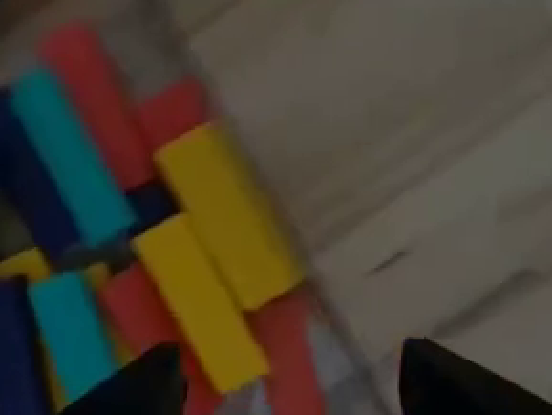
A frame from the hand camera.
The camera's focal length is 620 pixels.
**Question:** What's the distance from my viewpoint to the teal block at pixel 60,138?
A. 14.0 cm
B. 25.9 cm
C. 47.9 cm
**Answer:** B. 25.9 cm

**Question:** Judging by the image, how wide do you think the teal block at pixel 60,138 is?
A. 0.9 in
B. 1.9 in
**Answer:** A. 0.9 in

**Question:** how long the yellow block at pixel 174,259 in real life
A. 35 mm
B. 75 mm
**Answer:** B. 75 mm

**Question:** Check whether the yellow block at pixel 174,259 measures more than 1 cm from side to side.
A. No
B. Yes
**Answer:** B. Yes

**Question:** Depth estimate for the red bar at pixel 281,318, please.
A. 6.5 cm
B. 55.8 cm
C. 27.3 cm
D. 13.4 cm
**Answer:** C. 27.3 cm

